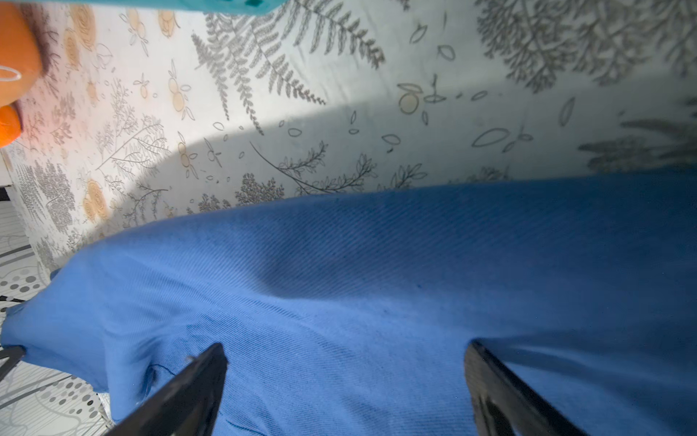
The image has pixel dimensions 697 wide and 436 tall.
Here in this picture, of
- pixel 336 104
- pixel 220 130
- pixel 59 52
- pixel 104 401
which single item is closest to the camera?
pixel 336 104

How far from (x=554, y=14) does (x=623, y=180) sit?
50 mm

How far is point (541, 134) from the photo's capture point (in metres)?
0.081

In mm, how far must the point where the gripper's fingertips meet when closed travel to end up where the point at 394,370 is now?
42

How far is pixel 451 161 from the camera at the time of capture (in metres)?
0.095

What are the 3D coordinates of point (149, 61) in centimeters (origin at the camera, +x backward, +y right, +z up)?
(-17.1, -13.7, 10.2)

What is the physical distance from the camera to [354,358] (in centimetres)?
13.1

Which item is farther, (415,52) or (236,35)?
(236,35)

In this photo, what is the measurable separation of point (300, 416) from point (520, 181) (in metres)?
0.182

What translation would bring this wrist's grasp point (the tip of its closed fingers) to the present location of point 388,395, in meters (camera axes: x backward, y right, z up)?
(-0.033, 0.023, -0.037)

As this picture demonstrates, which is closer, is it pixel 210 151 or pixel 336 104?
pixel 336 104

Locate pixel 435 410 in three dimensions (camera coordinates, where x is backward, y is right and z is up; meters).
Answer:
(-0.120, 0.045, -0.088)

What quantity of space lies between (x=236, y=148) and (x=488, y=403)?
0.543ft

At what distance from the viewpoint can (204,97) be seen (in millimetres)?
153

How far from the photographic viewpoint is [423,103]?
0.312 ft

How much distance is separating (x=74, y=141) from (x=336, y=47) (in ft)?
1.119

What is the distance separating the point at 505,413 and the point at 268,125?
0.149 meters

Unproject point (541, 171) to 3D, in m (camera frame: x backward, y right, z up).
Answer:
(-0.083, 0.067, 0.015)

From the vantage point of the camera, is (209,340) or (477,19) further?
(209,340)

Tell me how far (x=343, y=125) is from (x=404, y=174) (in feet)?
0.117

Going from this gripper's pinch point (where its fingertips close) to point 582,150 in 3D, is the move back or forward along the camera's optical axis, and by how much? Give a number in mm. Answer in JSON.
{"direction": "back", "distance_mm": 18}

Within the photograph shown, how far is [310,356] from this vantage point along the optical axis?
0.474 ft

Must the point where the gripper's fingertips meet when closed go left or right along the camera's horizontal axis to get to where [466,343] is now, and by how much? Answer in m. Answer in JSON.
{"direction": "right", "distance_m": 0.049}

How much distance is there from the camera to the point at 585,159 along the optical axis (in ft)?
0.253

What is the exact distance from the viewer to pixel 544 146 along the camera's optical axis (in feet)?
0.265

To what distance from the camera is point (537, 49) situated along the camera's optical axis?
0.076 meters

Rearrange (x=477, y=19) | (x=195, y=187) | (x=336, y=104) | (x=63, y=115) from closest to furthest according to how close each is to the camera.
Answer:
(x=477, y=19) → (x=336, y=104) → (x=195, y=187) → (x=63, y=115)
